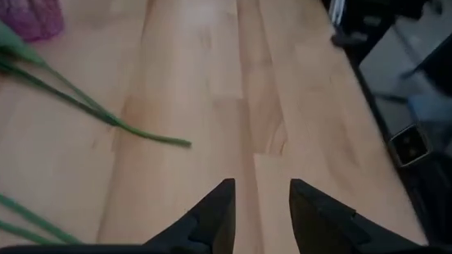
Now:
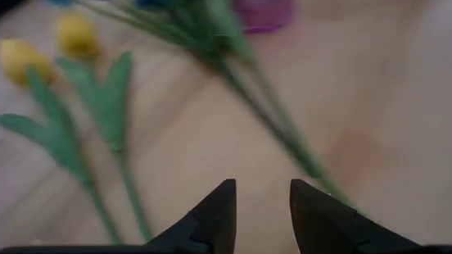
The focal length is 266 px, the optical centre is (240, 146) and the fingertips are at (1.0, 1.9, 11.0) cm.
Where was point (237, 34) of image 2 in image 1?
[18, 43]
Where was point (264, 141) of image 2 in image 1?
[74, 114]
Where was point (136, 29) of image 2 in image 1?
out of view
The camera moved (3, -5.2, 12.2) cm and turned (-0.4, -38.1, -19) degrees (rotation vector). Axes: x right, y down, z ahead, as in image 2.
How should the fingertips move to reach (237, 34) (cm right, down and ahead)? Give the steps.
Same point in image 1: (18, 43)
Lens distortion: small, but the point shifts too little to triangulate reliably
Estimated depth ≈ 21.7 cm
Right of the camera = (x - centre x) × depth / focal length = (237 - 240) × 21.7 / 266 = -0.2 cm
Down from the camera = (y - centre y) × depth / focal length = (34 - 146) × 21.7 / 266 = -9.1 cm
From the fingertips = (right, down, depth) - fingertips = (-0.2, -9.1, 21.7) - (1.0, 1.9, 11.0) = (-1.2, -11.0, 10.7) cm
Would the fingertips close on that exact spot? no
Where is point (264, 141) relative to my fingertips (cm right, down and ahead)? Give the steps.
Same point in image 1: (74, 114)
Lens distortion: small
Corrected for the turn = (74, 114) rotated by (0.4, 38.1, 19) degrees = (282, 99)
Disparity in y = 99 - 141 = -42 px
Pixels from centre = 99 - 146 = -47 px
Depth = (focal length × move down - pixels from centre × move ahead) / disparity = (266 × (-5.2) - (-47) × 12.2) / (-42) = (-1383.2 - (-573.4)) / (-42) = -809.8 / (-42) = 19.3 cm
Right of the camera = (x - centre x) × depth / focal length = (264 - 240) × 19.3 / 266 = 1.7 cm
Down from the camera = (y - centre y) × depth / focal length = (141 - 146) × 19.3 / 266 = -0.4 cm
From the fingertips = (right, down, depth) - fingertips = (1.7, -0.4, 19.3) - (1.0, 1.9, 11.0) = (0.7, -2.3, 8.3) cm
Would the fingertips close on that exact spot? no
